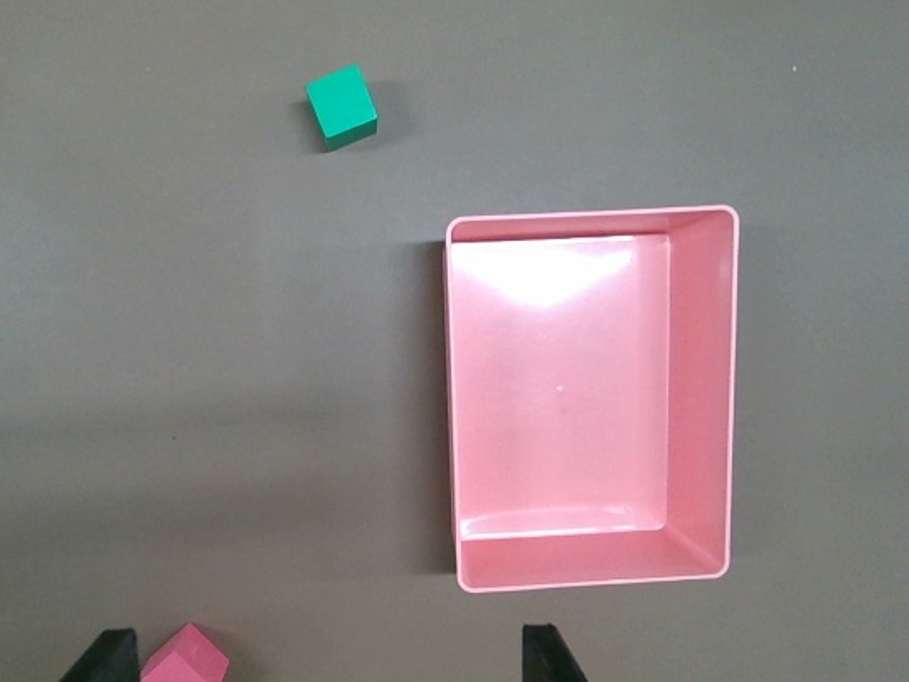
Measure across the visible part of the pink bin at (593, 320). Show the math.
Actual size ≈ 25.1 cm
Edges: (450, 403), (733, 394)
Apparent size = √((733 - 450)² + (403 - 394)²) = 283 px
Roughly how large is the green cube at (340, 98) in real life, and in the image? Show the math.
Actual size ≈ 5.8 cm
Edges: (331, 74), (356, 140)
Apparent size = √((356 - 331)² + (140 - 74)²) = 71 px
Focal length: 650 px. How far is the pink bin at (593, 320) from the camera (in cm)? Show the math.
Distance from the camera = focal length × actual size / apparent size = 650 × 25.1 / 283 = 57.7 cm
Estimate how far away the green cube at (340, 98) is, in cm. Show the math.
Distance from the camera = focal length × actual size / apparent size = 650 × 5.8 / 71 = 53.1 cm
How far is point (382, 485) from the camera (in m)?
0.66
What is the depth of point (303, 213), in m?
0.62
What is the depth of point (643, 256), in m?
0.63
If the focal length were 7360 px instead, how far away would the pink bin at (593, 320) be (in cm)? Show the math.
Distance from the camera = focal length × actual size / apparent size = 7360 × 25.1 / 283 = 652.8 cm
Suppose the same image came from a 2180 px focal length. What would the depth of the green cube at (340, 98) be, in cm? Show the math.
Distance from the camera = focal length × actual size / apparent size = 2180 × 5.8 / 71 = 178.1 cm
